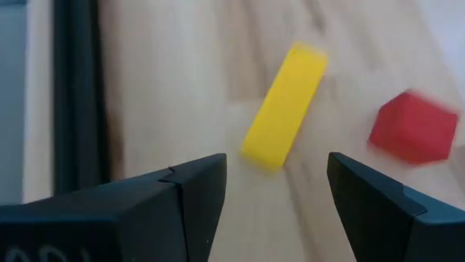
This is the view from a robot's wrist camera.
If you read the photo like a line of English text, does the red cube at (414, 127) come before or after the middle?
after

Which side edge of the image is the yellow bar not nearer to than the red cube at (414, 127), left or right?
right

